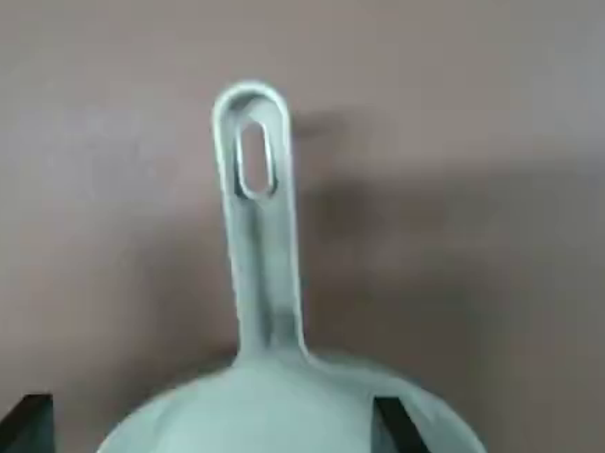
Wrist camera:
Operator: Please say whether the narrow handle located at x=259, y=220 lies to the right of the robot's hand. Reply YES or NO.
Robot: YES
Operator: What is the remaining forward travel for the fingers to reach the narrow handle located at x=259, y=220? I need it in centimeters.
Robot: 15.2
